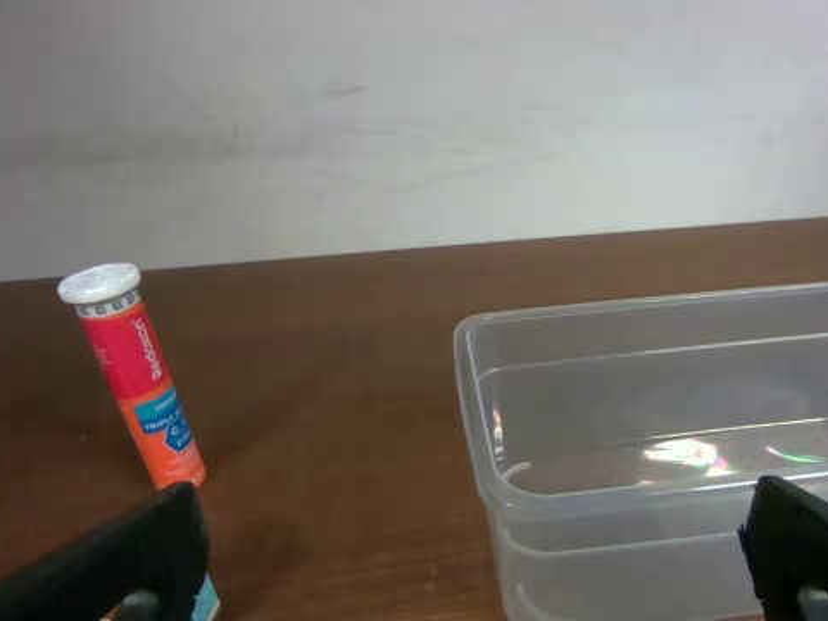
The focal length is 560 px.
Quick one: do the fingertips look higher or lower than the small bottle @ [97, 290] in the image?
The fingertips are lower in the image.
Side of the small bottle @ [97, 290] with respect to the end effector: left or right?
Left, no doubt.
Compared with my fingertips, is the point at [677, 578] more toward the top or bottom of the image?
The point at [677, 578] is nearer the bottom of the image than the fingertips.
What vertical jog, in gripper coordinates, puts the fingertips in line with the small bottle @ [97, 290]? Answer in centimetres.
You'd move 3.1 centimetres down.
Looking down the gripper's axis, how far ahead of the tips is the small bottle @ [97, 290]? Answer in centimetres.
The small bottle @ [97, 290]: 16.2 centimetres.
